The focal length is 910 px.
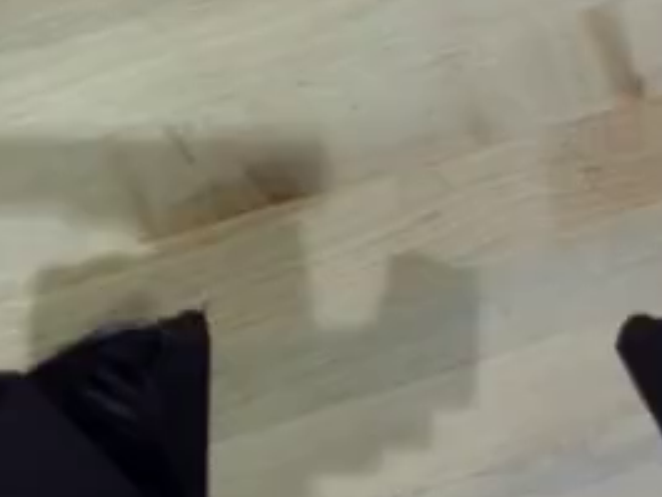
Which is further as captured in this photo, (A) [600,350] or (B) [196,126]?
(A) [600,350]

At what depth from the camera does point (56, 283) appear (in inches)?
14.60

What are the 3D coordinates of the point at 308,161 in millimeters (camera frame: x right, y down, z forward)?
(-10, -38, 397)

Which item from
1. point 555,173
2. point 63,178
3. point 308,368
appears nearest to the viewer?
point 63,178

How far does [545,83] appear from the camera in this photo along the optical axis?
1.390ft

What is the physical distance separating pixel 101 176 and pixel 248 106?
0.230ft

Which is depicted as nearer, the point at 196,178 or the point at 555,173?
the point at 196,178

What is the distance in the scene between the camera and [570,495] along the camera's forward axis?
1.403 ft

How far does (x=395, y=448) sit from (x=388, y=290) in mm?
70

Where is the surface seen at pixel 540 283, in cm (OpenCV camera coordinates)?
(9.2, 1.6, 42.3)

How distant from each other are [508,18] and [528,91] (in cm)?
3.3

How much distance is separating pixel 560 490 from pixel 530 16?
0.700 feet

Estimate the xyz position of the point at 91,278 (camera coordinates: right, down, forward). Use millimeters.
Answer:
(-101, 13, 374)

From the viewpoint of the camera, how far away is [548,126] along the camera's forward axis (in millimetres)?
424

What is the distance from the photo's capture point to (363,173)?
1.323ft

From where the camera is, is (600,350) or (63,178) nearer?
(63,178)

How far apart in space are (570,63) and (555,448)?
0.567 ft

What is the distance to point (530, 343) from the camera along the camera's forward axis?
422 mm

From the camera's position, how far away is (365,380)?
1.325 ft

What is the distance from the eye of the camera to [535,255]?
0.423m

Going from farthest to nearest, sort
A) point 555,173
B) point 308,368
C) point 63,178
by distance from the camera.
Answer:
1. point 555,173
2. point 308,368
3. point 63,178

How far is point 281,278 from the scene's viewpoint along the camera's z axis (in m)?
0.394

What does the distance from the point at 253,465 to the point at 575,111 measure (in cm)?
21.3
